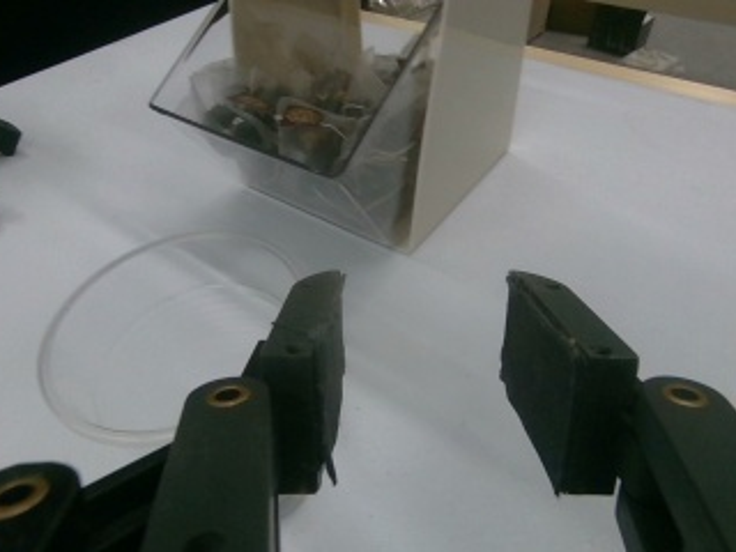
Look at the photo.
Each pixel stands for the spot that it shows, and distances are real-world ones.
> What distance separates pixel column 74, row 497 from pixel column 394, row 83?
It comes to 0.19 m.
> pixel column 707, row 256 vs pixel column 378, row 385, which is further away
Pixel column 707, row 256 is further.
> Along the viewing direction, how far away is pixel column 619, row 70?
Roughly 0.46 m from the viewpoint.
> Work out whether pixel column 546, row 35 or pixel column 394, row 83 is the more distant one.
My answer is pixel column 546, row 35.
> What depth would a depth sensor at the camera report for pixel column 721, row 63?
Around 1.74 m.
